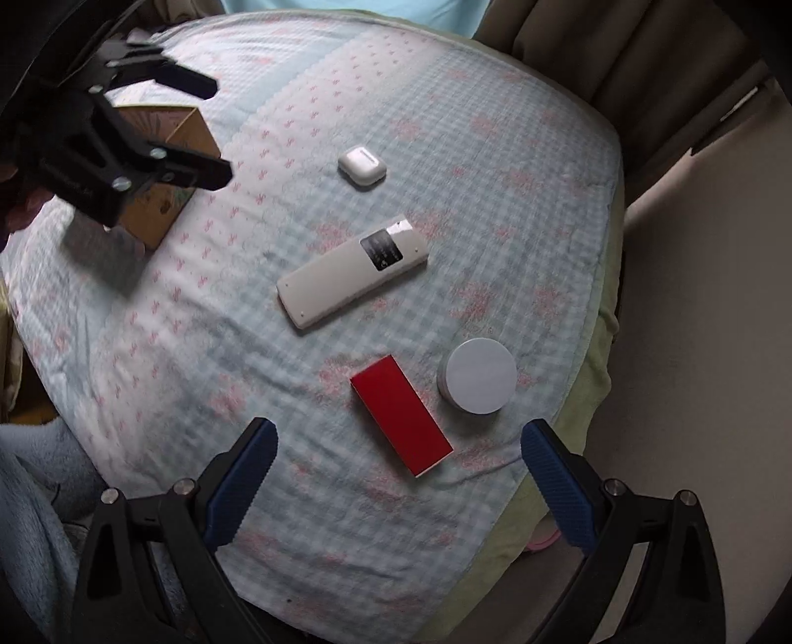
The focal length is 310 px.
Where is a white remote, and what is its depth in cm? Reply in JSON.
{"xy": [353, 271], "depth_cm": 29.3}
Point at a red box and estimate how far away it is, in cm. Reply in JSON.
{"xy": [401, 421], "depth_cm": 24.8}
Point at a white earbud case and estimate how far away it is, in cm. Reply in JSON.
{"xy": [362, 167], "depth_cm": 31.3}
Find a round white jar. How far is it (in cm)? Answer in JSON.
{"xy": [476, 374], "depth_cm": 26.2}
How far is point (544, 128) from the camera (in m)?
0.373
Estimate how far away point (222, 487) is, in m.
0.069
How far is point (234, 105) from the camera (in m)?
0.323
